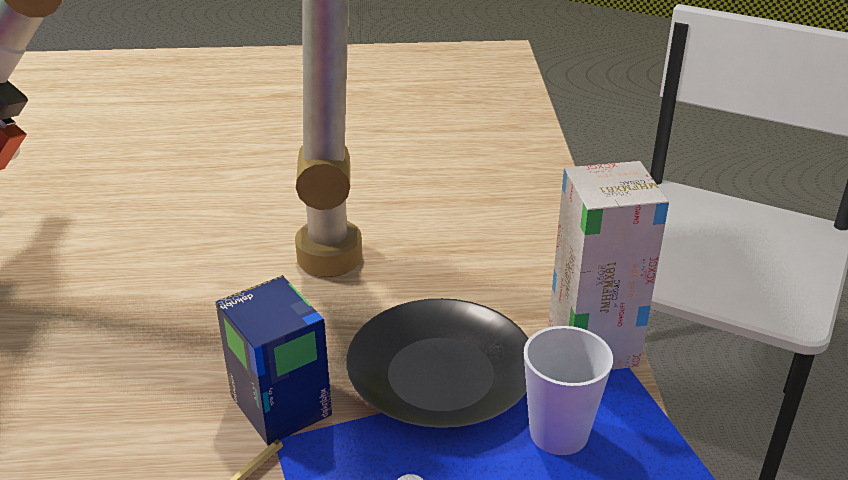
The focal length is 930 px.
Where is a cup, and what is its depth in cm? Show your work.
Pixel: (561, 402)
Opposite edges: (568, 326), (568, 454)
Apparent size = 454 - 326 = 128 px
True size: about 11.1 cm
Distance = focal length * true size / apparent size = 930 * 11.1 / 128 = 80.6 cm
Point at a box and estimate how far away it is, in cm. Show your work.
Pixel: (608, 255)
Opposite edges: (555, 258), (656, 268)
Apparent size = sqrt((656 - 555)^2 + (268 - 258)^2) = 101 px
True size: about 9.5 cm
Distance = focal length * true size / apparent size = 930 * 9.5 / 101 = 87.5 cm
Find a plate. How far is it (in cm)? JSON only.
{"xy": [439, 362], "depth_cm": 90.0}
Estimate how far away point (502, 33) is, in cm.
385.2
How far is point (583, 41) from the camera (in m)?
3.783
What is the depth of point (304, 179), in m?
0.949
